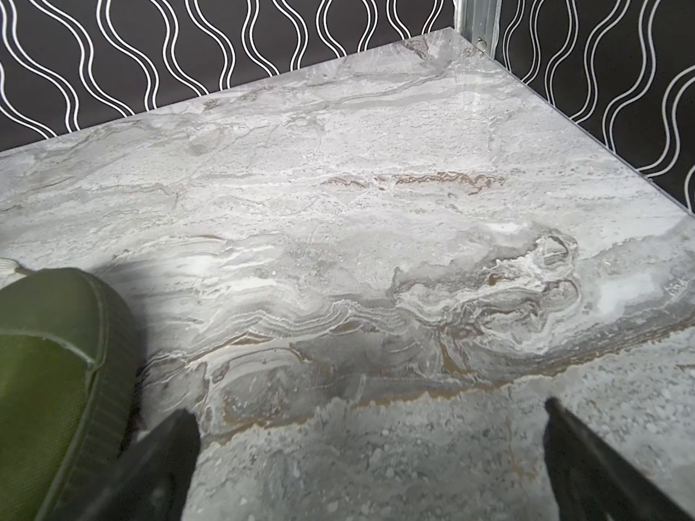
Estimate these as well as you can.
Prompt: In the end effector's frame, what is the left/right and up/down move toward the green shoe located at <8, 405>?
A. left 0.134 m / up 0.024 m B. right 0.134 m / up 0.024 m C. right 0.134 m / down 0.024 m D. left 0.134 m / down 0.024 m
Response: D. left 0.134 m / down 0.024 m

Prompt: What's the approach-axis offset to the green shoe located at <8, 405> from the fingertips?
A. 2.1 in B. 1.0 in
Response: B. 1.0 in

